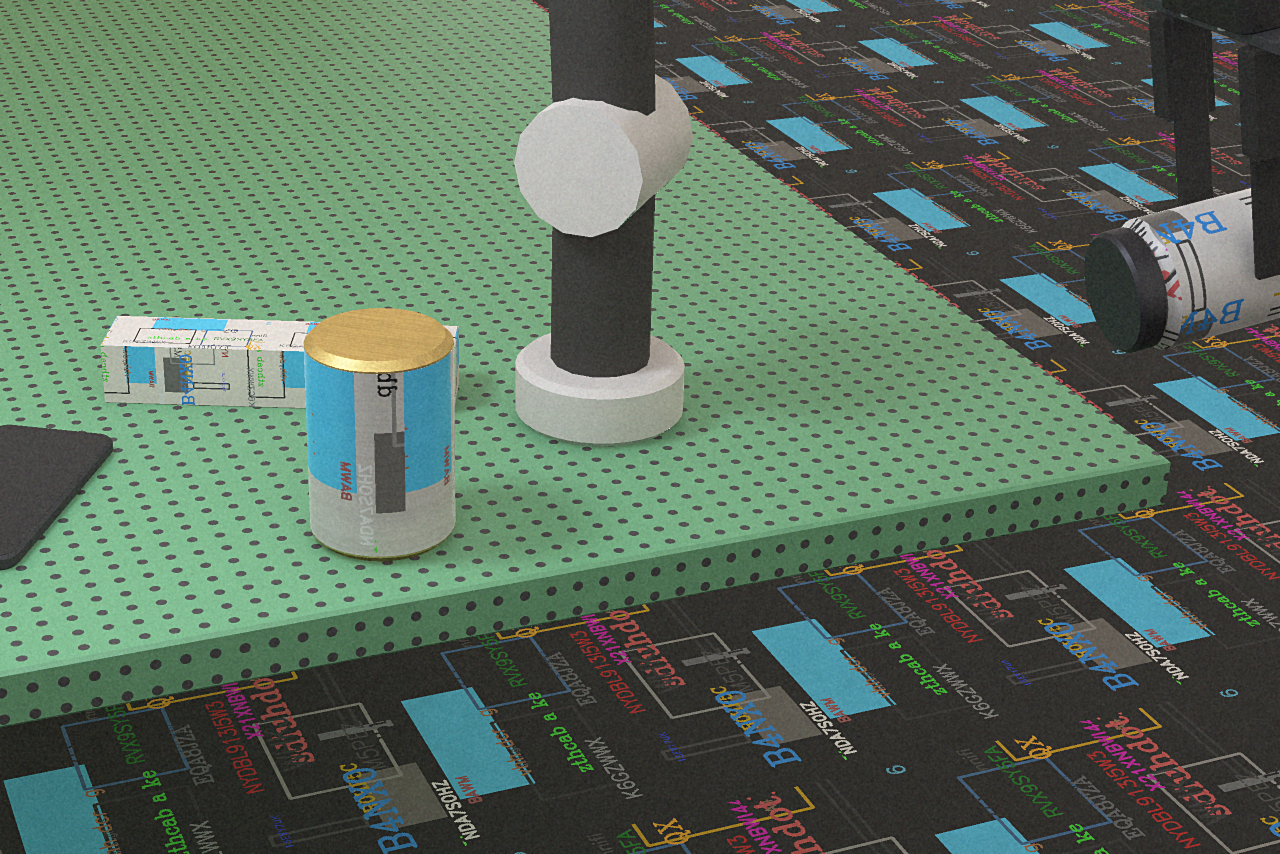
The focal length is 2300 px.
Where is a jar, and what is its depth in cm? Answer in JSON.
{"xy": [1179, 276], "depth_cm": 110.6}
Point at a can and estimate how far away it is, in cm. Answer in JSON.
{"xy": [380, 433], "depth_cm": 111.8}
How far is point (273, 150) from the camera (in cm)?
171.2
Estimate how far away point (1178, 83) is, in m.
1.142
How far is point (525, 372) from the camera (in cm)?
128.5
